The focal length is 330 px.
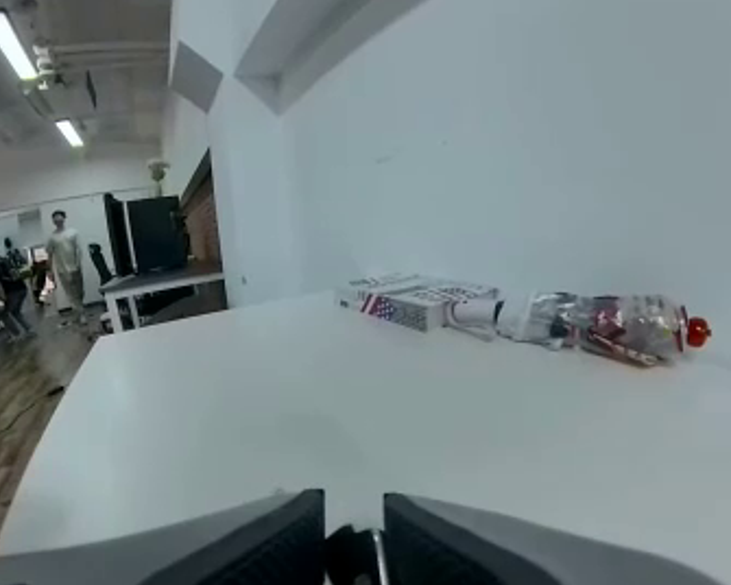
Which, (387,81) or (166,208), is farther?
(166,208)

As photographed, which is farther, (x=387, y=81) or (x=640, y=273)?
(x=387, y=81)

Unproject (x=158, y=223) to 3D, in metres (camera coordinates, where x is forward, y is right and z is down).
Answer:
(1.949, -1.362, -0.484)

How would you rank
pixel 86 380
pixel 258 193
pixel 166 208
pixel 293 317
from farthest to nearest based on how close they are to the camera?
pixel 166 208 → pixel 258 193 → pixel 293 317 → pixel 86 380

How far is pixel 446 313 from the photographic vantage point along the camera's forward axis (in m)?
0.448

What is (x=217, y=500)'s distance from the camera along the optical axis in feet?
0.505

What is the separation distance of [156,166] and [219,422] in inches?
95.99

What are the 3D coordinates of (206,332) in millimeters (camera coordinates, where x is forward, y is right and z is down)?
(498, -261, 62)

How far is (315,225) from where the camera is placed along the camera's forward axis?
101.5cm

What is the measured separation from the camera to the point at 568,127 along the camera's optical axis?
1.241 ft

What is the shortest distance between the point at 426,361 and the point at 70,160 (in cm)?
586.8

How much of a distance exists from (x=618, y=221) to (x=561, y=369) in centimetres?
20.7

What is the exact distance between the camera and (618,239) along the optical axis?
351 millimetres

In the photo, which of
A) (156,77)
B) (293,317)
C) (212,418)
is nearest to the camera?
(212,418)

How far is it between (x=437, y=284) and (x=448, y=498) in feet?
1.439

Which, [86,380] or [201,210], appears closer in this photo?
[86,380]

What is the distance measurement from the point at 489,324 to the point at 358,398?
221 mm

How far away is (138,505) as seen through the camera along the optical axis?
0.473 ft

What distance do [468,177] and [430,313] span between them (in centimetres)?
25.2

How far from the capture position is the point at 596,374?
0.278m

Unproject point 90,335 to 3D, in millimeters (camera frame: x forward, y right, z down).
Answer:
(3357, -3467, 453)

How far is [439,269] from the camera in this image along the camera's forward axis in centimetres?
61.8

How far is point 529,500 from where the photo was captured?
0.476 ft
